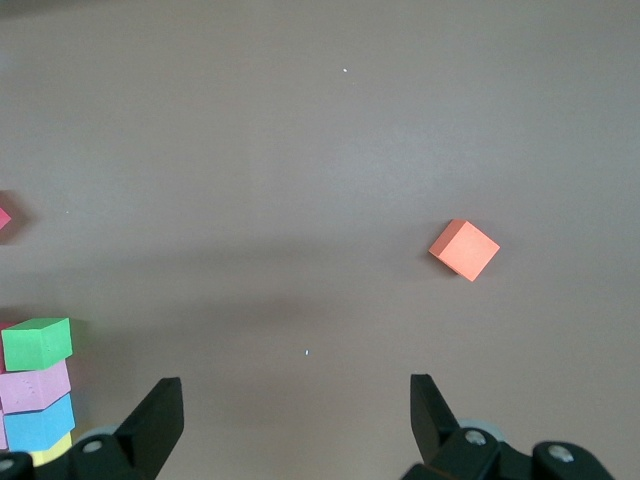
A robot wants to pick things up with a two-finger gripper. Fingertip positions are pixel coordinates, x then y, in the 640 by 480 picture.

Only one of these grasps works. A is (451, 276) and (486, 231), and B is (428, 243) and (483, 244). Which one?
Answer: A

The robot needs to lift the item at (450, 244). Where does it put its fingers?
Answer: [[447, 276], [482, 225]]

